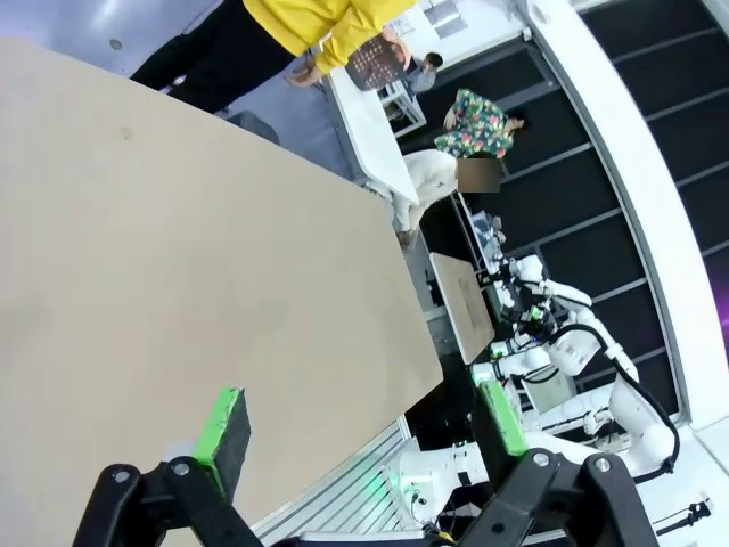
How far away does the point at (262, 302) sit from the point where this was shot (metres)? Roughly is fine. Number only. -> 0.58
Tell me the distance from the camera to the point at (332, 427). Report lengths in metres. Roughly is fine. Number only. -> 0.62
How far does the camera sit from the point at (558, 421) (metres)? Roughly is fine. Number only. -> 2.90
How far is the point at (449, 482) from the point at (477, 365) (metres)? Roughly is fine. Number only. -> 1.20
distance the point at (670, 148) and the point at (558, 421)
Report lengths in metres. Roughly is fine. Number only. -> 3.03
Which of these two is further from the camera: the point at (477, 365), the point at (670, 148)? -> point at (670, 148)
